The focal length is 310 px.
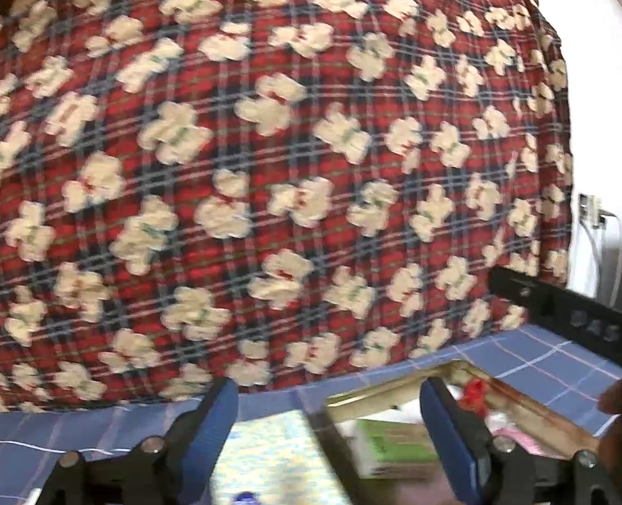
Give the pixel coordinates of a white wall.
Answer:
(606, 120)

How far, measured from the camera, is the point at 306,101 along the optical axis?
0.335 meters

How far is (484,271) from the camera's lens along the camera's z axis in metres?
0.467

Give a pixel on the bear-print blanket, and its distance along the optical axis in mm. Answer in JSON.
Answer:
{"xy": [254, 181], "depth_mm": 337}

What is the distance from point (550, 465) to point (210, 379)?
0.388 meters

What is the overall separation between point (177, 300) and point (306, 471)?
0.762ft

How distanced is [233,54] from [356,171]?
21.1 centimetres

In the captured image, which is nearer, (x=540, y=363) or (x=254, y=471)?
(x=254, y=471)

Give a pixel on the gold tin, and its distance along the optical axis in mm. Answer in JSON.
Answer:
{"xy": [387, 390], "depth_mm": 318}

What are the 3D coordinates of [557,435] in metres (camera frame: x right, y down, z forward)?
(0.249, 0.173, 0.198)

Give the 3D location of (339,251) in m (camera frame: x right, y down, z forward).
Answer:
(0.036, -0.001, 0.389)

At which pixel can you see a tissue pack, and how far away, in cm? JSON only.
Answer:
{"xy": [280, 482], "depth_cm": 17.6}

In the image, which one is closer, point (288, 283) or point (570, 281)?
point (288, 283)

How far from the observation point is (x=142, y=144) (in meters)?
0.287

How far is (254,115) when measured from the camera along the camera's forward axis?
31.9 centimetres

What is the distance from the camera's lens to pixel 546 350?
41.6cm

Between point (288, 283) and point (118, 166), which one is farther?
point (288, 283)

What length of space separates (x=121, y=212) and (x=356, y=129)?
11.43 inches

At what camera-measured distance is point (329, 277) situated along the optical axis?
0.392 meters

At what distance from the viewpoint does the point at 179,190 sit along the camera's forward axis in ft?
1.014

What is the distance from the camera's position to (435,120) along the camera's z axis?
1.340 feet
